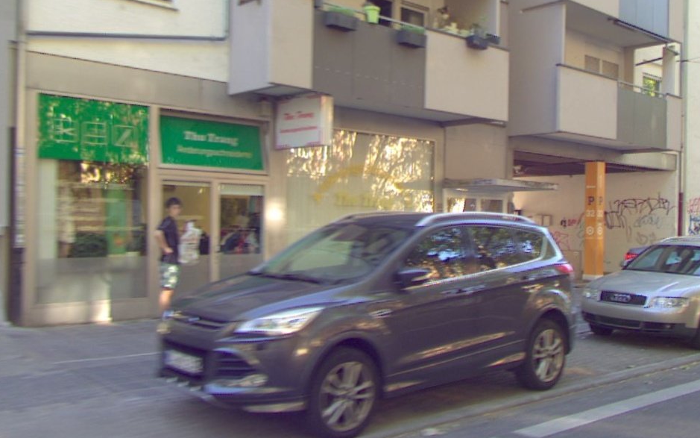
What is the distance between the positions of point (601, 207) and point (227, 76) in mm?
11931

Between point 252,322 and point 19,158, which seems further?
point 19,158

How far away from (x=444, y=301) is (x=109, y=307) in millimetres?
6331

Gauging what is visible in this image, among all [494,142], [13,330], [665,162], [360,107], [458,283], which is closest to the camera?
[458,283]

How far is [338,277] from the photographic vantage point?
19.3ft

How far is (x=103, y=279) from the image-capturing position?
1086 cm

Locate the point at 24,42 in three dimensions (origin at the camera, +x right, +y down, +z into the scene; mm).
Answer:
(-4400, -2287, 9904)

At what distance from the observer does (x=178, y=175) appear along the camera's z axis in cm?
1158

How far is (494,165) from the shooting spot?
669 inches

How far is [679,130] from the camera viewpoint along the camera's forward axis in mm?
22864

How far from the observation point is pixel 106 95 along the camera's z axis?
10.8 metres

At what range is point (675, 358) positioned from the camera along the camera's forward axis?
9.03m

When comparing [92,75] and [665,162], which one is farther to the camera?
[665,162]

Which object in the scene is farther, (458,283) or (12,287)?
(12,287)

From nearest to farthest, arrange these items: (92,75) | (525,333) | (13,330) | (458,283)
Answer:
(458,283), (525,333), (13,330), (92,75)

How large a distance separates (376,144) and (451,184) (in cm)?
223

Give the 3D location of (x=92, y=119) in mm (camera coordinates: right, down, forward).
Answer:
(-3754, -1400, 10663)

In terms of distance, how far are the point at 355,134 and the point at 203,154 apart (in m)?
3.39

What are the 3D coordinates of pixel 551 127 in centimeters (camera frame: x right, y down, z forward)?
(442, -194, 1642)

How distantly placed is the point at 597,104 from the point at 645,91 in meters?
5.46

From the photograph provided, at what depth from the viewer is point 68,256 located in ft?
35.7

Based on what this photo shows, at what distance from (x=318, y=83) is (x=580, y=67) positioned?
749 cm

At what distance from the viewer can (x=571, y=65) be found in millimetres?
16192
